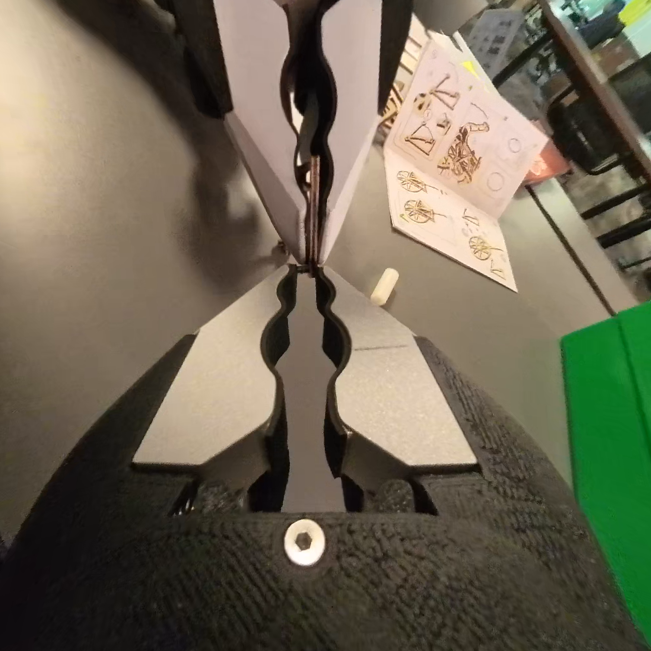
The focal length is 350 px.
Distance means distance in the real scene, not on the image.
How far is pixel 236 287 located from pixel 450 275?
0.18 metres

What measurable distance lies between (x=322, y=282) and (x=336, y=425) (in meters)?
0.06

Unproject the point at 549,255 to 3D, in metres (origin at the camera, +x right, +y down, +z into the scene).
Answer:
(0.269, -0.088, 0.430)

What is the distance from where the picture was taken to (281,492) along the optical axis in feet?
0.47

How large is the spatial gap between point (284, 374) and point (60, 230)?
0.345 ft

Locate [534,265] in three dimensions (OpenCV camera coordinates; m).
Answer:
(0.228, -0.069, 0.391)

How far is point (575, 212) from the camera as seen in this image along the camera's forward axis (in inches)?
23.04

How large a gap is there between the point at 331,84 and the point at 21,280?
130 millimetres

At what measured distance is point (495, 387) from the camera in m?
0.26

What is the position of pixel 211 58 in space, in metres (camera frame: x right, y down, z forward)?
(-0.039, -0.091, 0.110)

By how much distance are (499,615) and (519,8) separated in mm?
7071

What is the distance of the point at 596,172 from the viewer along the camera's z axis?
97.46 inches

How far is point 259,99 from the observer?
11.8 centimetres

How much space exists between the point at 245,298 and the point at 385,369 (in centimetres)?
5.0

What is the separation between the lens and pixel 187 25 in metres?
0.11

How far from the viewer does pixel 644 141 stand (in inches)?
77.90

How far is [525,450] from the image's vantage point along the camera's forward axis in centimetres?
7.0

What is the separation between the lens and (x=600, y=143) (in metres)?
2.39
